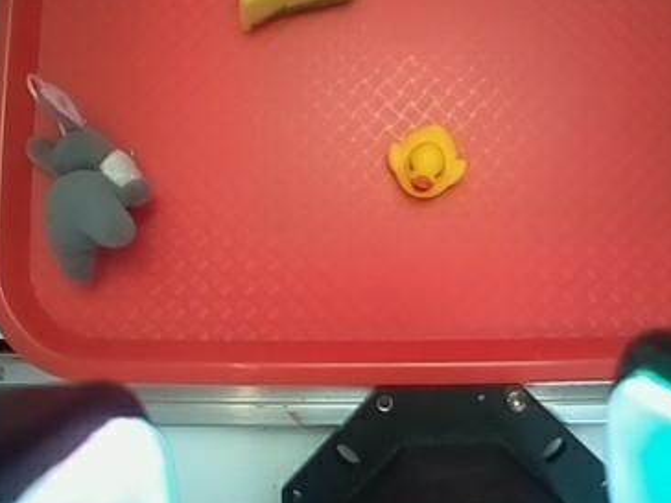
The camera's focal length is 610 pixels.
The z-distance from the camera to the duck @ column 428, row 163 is 30.3 cm.
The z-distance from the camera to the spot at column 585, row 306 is 30.4 cm.
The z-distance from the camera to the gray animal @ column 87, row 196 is 29.7 cm.
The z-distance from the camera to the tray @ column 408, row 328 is 31.3 cm.
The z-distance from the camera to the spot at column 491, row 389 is 28.9 cm.
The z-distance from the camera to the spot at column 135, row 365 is 31.2 cm.
